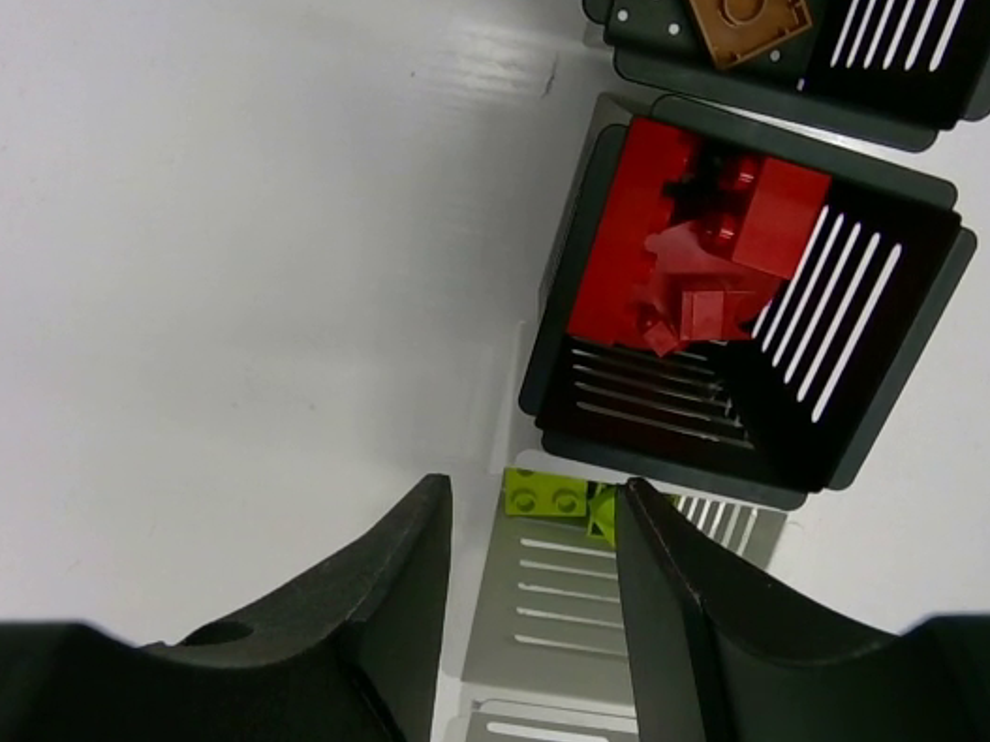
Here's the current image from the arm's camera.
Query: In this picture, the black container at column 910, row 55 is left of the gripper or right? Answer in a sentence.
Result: The lateral correction needed for the black container at column 910, row 55 is to the right.
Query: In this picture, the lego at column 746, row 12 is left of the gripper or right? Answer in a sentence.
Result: The lateral correction needed for the lego at column 746, row 12 is to the right.
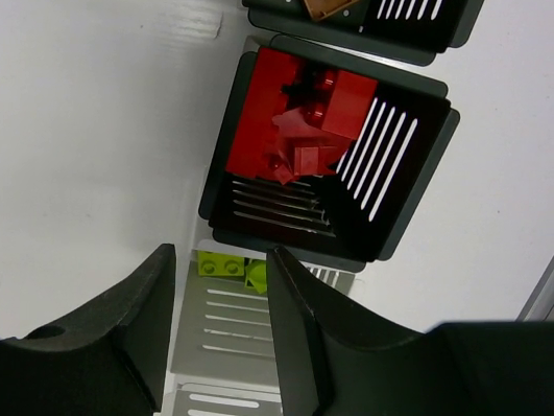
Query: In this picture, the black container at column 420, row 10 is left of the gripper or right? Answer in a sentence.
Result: The lateral correction needed for the black container at column 420, row 10 is to the right.
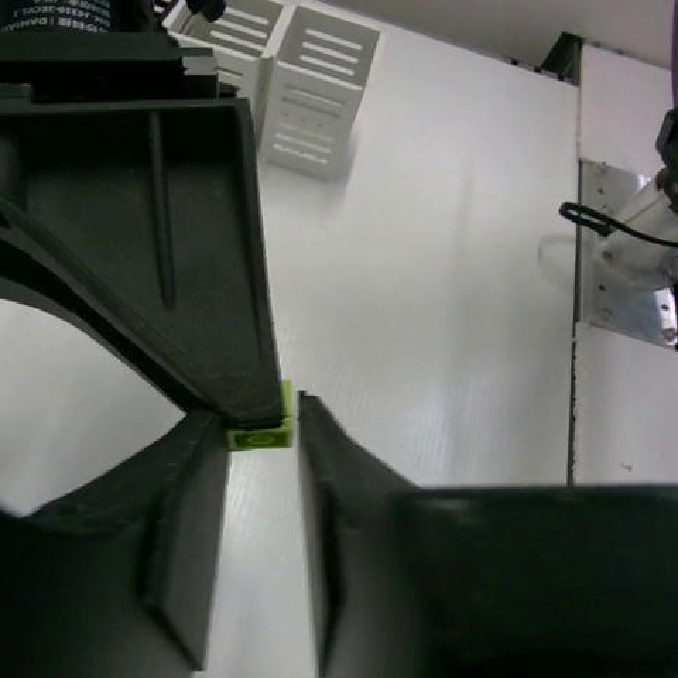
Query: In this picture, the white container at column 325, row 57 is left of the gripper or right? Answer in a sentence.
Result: The lateral correction needed for the white container at column 325, row 57 is to the right.
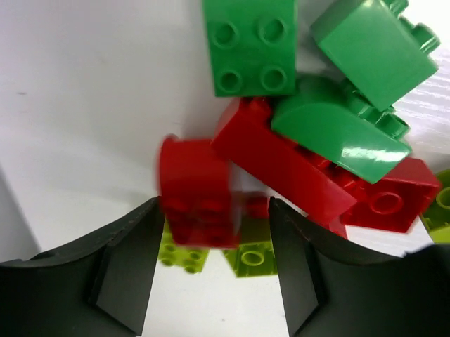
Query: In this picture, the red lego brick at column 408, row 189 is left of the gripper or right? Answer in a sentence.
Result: The lateral correction needed for the red lego brick at column 408, row 189 is to the right.
